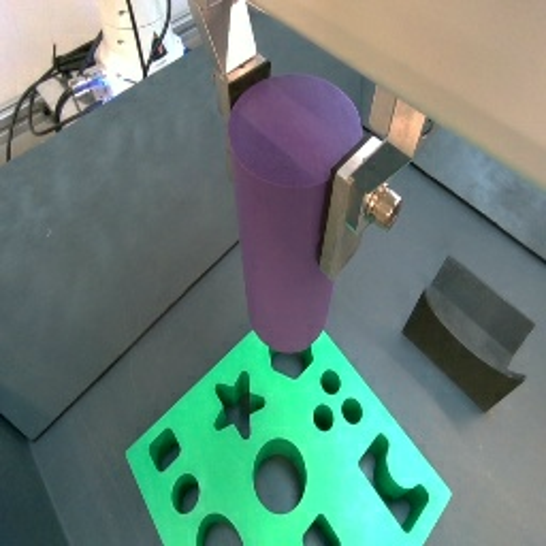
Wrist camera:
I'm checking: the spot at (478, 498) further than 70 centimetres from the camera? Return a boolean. false
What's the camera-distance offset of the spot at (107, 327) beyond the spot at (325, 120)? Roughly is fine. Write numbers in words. twenty-nine centimetres
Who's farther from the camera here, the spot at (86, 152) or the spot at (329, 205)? the spot at (86, 152)
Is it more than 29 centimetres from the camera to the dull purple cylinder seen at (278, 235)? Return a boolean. false
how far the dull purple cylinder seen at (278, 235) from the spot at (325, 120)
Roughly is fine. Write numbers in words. four centimetres
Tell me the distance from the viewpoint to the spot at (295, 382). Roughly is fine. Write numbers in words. thirty-seven centimetres
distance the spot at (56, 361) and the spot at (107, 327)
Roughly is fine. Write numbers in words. six centimetres
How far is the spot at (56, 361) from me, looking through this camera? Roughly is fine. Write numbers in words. thirty-nine centimetres
